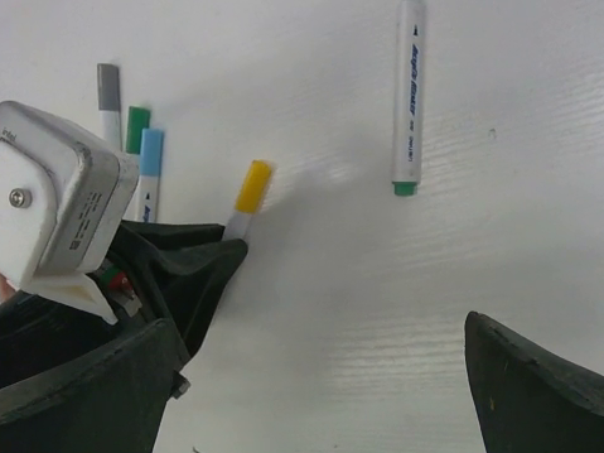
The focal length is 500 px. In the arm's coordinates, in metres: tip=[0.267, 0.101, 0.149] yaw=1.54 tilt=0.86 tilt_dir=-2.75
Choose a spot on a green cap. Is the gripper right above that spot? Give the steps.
Green cap: at (136, 115)
Going straight down, the gripper lands at: (434, 274)
Gap right in the picture ≈ -0.192 m
Gap up in the picture ≈ 0.098 m
Picture right, in the arm's axes = (cos(yaw), sin(yaw)) = (cos(1.54), sin(1.54)) = (0.031, 1.000)
Picture up, in the arm's axes = (-sin(yaw), cos(yaw)) = (-1.000, 0.031)
Move = gap right × picture right + gap up × picture up = -0.192 × (0.031, 1.000) + 0.098 × (-1.000, 0.031) = (-0.104, -0.189) m
Goal = tip + move = (0.267, 0.101) + (-0.104, -0.189) = (0.163, -0.088) m
Distance to move = √((-0.104)² + (-0.189)²) = 0.216 m
Lined up (within 0.02 m)? 0.216 ≥ 0.02, so no
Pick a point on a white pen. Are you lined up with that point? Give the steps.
White pen: at (411, 10)
Going straight down, the gripper lands at: (434, 274)
Gap right in the picture ≈ -0.008 m
Gap up in the picture ≈ 0.131 m
Picture right, in the arm's axes = (cos(yaw), sin(yaw)) = (cos(1.54), sin(1.54)) = (0.031, 1.000)
Picture up, in the arm's axes = (-sin(yaw), cos(yaw)) = (-1.000, 0.031)
Move = gap right × picture right + gap up × picture up = -0.008 × (0.031, 1.000) + 0.131 × (-1.000, 0.031) = (-0.131, -0.004) m
Goal = tip + move = (0.267, 0.101) + (-0.131, -0.004) = (0.136, 0.097) m
Distance to move = √((-0.131)² + (-0.004)²) = 0.131 m
Lined up (within 0.02 m)? 0.131 ≥ 0.02, so no
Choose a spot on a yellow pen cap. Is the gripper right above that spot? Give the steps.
Yellow pen cap: at (254, 187)
Going straight down, the gripper lands at: (434, 274)
Gap right in the picture ≈ -0.107 m
Gap up in the picture ≈ 0.049 m
Picture right, in the arm's axes = (cos(yaw), sin(yaw)) = (cos(1.54), sin(1.54)) = (0.031, 1.000)
Picture up, in the arm's axes = (-sin(yaw), cos(yaw)) = (-1.000, 0.031)
Move = gap right × picture right + gap up × picture up = -0.107 × (0.031, 1.000) + 0.049 × (-1.000, 0.031) = (-0.052, -0.105) m
Goal = tip + move = (0.267, 0.101) + (-0.052, -0.105) = (0.215, -0.004) m
Distance to move = √((-0.052)² + (-0.105)²) = 0.117 m
Lined up (within 0.02 m)? 0.117 ≥ 0.02, so no
